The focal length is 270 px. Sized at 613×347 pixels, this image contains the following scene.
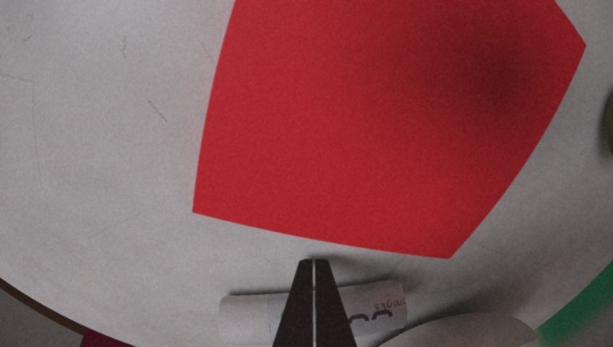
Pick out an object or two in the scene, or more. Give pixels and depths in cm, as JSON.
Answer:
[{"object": "battery", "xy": [267, 311], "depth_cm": 8.9}, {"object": "tile", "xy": [379, 116], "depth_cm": 5.8}]

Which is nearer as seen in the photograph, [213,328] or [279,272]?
[279,272]

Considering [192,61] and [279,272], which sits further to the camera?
[279,272]

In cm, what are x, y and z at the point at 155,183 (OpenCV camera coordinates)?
(-4.3, 0.3, 6.9)

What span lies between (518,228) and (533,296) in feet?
0.46

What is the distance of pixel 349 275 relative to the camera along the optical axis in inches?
3.90

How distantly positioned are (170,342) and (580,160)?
24.8 cm

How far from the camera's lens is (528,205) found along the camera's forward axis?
8.7cm

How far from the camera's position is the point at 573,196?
89mm

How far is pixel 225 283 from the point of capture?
0.320 ft

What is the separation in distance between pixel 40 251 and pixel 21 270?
0.06m

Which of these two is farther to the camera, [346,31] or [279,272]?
[279,272]

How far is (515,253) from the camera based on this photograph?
108mm

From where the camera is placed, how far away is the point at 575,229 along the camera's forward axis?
0.11 meters

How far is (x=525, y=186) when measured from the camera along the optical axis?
0.08 meters

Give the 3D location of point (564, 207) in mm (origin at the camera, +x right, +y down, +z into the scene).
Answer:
(130, 17, 93)

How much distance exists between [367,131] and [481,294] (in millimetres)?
141

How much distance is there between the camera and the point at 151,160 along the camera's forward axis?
0.213 feet
